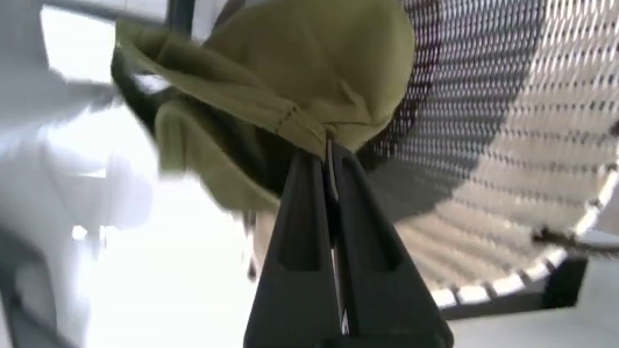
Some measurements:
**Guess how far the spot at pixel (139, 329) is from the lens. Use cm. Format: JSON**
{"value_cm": 63.1}

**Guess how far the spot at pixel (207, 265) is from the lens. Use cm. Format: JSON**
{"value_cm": 66.0}

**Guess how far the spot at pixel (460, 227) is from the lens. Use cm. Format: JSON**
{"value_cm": 38.9}

